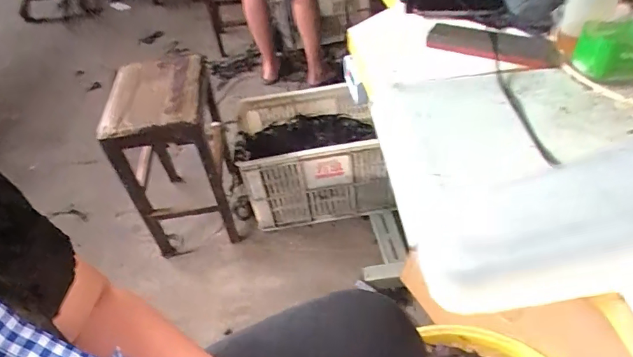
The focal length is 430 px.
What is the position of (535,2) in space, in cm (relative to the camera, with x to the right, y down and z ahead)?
(39.2, -31.6, 76.7)

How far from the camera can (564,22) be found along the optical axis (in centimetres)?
65.4

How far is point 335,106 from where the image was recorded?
1610 mm

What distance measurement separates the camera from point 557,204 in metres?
1.056

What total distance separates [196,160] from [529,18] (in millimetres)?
1564

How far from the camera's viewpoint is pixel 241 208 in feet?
5.192

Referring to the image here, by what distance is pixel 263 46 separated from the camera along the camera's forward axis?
8.950 feet

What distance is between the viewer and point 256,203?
1.474 m

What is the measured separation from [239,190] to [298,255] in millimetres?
319

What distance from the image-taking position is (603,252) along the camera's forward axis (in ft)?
3.668

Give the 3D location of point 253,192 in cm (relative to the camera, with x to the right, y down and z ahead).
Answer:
(-21.2, 4.6, 143.0)

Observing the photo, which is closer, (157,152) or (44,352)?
(44,352)

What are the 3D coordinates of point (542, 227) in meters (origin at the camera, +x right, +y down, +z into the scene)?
(0.587, 0.128, 1.112)

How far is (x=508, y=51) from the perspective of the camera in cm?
67.1

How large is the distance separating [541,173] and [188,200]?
1.294m

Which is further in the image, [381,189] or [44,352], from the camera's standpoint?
[381,189]

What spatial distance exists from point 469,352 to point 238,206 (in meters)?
0.992

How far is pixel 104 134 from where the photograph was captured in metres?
1.155

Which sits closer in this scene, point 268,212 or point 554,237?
point 554,237

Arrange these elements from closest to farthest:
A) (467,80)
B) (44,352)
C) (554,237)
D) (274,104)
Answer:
(44,352)
(467,80)
(554,237)
(274,104)

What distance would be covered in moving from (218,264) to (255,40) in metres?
1.789

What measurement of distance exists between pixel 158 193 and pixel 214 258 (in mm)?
472

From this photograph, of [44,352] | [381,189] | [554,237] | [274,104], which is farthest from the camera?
[274,104]
